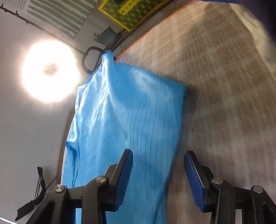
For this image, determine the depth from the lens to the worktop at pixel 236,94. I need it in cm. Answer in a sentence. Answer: I'd estimate 10.9 cm.
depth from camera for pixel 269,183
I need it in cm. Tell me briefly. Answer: About 6.0 cm from the camera.
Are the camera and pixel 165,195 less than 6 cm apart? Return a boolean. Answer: false
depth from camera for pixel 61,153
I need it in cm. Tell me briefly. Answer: Looks like 222.4 cm.
